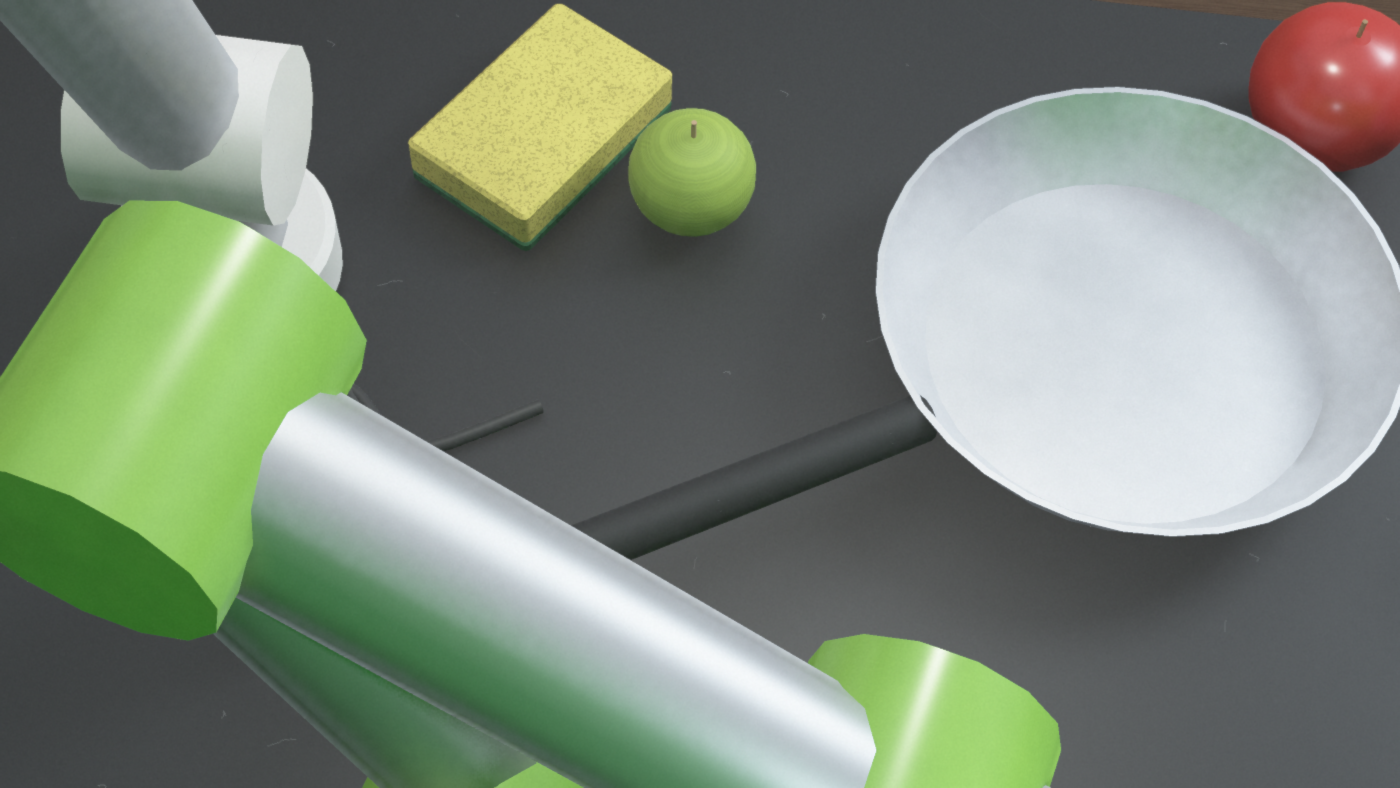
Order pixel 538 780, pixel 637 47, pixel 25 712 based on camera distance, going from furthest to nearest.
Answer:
pixel 637 47
pixel 25 712
pixel 538 780

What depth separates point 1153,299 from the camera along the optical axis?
98.2cm

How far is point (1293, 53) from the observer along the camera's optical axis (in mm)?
982

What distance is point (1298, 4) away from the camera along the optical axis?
89.37 inches

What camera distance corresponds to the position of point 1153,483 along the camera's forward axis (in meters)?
0.931

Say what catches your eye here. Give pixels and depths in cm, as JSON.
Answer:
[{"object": "pan", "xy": [1108, 326], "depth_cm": 97.3}]

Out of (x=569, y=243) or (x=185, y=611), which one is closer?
(x=185, y=611)

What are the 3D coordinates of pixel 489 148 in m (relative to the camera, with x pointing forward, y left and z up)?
(0.987, 0.100, 0.116)

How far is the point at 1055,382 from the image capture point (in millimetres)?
957

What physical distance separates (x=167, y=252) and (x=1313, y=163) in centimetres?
61.6

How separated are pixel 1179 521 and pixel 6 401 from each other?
561 millimetres

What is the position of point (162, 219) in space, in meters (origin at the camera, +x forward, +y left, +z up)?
(0.538, 0.139, 0.045)

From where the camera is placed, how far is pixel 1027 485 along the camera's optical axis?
0.929 m

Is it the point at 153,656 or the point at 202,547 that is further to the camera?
the point at 153,656

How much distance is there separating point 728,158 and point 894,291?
9.9 centimetres

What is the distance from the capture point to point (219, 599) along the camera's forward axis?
52.3cm

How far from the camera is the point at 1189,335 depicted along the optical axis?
0.972 meters

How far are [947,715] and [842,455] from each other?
0.303 m
